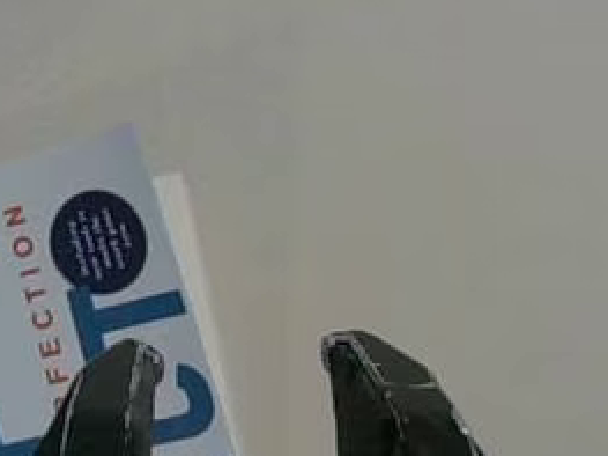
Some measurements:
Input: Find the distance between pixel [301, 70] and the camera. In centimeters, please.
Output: 40.3 cm, roughly.
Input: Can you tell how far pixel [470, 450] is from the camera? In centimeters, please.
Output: 8.4 cm or so.
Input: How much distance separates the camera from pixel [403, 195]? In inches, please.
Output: Around 14.3 in.
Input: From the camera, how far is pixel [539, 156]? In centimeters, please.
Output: 37.0 cm, roughly.
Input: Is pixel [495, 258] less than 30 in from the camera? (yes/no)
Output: yes
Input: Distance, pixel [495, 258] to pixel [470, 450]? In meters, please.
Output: About 0.268 m.
